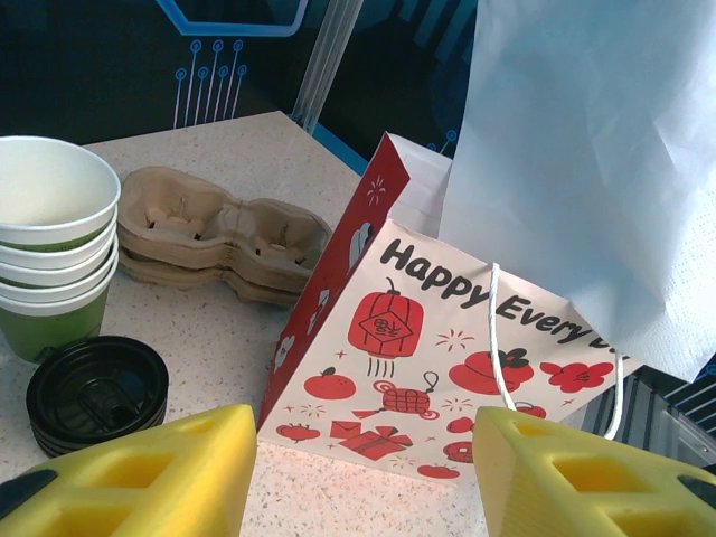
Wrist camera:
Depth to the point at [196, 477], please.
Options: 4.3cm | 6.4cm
6.4cm
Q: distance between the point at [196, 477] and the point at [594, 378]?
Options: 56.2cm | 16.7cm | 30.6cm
30.6cm
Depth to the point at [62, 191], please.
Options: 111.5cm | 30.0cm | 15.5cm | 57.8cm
30.0cm
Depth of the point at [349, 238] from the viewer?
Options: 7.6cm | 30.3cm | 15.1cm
30.3cm
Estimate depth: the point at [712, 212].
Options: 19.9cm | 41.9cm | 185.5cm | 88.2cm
19.9cm
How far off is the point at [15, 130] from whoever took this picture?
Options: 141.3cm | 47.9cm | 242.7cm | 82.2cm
47.9cm
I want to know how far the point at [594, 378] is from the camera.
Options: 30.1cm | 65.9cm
30.1cm
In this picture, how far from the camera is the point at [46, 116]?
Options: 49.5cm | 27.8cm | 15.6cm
49.5cm
